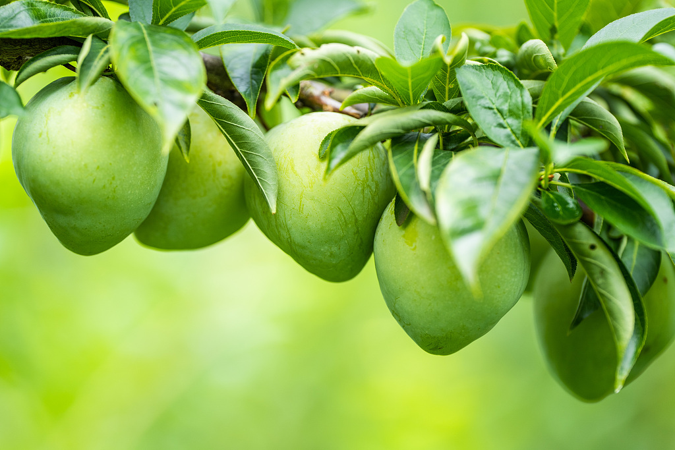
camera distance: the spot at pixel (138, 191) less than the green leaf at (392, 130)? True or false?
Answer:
False
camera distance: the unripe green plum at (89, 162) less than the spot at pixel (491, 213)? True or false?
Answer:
False
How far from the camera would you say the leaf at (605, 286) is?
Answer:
20.4 centimeters
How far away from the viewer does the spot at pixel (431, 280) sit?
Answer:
20.2 centimeters
